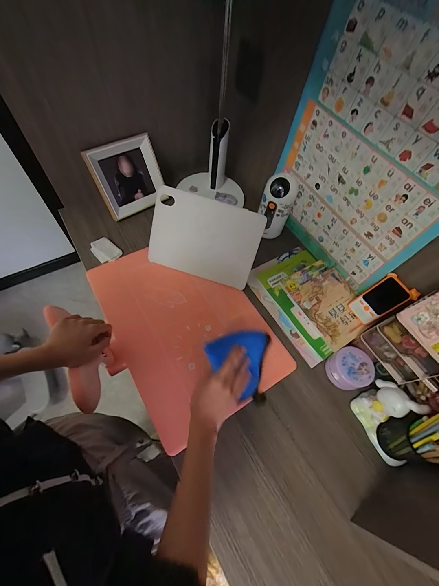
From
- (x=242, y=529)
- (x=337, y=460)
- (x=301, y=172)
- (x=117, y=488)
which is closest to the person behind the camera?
(x=117, y=488)

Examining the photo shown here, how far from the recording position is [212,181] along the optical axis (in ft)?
2.628

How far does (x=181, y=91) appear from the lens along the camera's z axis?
63.7 centimetres

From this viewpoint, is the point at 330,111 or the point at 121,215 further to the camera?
the point at 121,215

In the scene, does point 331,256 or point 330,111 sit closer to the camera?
point 330,111

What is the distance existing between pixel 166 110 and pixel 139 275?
491 millimetres

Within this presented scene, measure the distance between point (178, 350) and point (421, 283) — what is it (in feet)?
1.677

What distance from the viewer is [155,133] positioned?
2.720 feet

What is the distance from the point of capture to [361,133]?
463mm

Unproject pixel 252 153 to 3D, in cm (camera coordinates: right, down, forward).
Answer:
(9.9, -41.6, 74.5)

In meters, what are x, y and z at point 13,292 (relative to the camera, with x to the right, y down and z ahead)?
(-1.099, -0.003, 1.329)

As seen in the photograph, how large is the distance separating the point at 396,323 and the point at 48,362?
0.601 meters

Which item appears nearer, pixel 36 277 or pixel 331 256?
pixel 331 256

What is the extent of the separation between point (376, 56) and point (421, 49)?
67 mm

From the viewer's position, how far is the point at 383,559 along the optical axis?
42.4 cm

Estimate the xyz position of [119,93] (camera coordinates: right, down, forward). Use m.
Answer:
(-0.224, -0.448, 0.561)

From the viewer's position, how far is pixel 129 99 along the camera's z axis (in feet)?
1.967

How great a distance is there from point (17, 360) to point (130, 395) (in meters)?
0.854

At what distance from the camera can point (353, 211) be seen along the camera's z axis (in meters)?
0.540

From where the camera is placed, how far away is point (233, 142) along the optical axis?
2.361ft

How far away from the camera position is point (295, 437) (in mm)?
500

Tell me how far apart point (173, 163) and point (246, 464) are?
1.059 metres

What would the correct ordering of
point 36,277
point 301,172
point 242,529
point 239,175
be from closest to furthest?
point 242,529 < point 301,172 < point 239,175 < point 36,277
